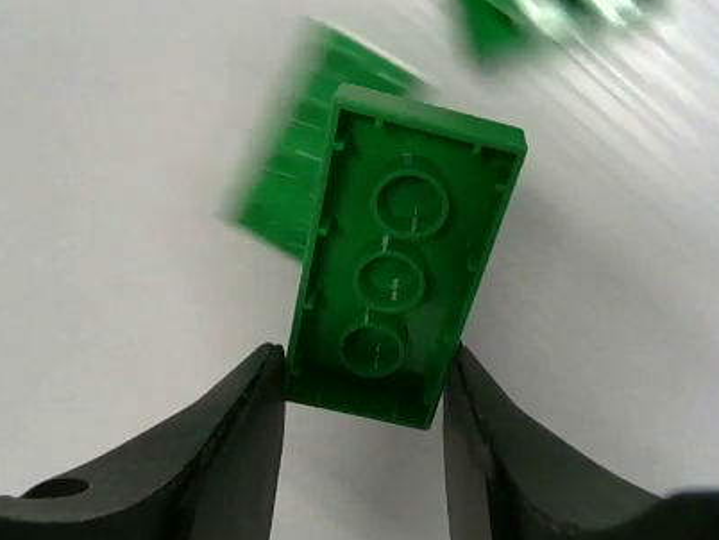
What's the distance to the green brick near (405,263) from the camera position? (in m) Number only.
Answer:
0.123
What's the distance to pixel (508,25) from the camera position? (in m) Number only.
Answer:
0.169
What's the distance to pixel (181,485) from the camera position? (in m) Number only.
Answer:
0.077
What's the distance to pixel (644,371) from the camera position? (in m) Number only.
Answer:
0.203
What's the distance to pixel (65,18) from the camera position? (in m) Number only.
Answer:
0.213
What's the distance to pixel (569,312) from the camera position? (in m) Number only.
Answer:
0.203
